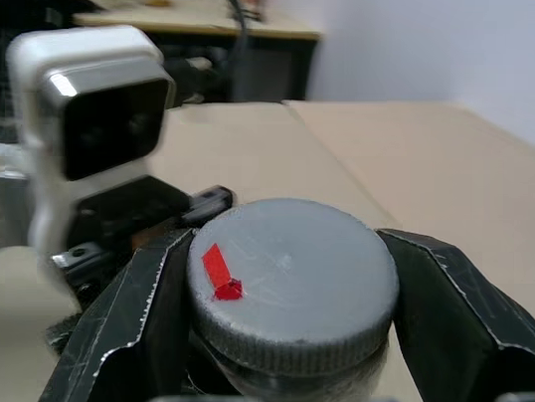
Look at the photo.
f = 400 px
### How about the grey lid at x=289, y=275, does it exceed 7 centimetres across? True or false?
false

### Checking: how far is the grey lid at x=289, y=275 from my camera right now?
8.3 centimetres

